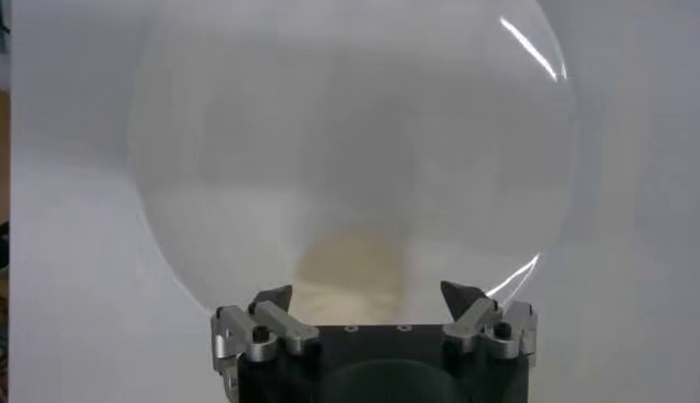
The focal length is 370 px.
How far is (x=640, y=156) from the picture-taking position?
0.31 meters

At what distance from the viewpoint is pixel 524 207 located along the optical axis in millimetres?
278

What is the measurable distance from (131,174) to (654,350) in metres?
0.47

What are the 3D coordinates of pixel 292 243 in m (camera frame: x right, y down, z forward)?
(-0.043, 0.031, 0.270)

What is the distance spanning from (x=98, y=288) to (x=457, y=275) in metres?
0.27

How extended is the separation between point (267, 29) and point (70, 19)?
12.9cm

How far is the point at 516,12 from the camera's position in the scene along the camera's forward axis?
26.2 cm

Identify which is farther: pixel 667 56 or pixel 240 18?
pixel 667 56

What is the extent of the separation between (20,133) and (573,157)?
39.3 cm

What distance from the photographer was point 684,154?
1.043 ft

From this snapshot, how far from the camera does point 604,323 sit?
1.067 ft

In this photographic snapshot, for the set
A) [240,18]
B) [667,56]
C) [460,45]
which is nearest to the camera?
[240,18]

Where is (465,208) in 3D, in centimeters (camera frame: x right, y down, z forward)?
(8.9, 0.6, 28.2)

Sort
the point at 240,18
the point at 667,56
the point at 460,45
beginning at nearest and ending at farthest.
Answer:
1. the point at 240,18
2. the point at 460,45
3. the point at 667,56

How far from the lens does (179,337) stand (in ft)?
0.89

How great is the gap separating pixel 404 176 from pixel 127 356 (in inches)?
9.62

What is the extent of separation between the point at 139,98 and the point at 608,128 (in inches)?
14.07

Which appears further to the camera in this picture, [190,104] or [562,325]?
[562,325]

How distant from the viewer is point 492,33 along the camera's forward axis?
0.876 ft

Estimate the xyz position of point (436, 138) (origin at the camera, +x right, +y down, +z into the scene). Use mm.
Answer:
(65, -47, 276)

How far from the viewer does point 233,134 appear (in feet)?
0.84

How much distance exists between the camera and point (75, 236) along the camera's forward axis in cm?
25.5
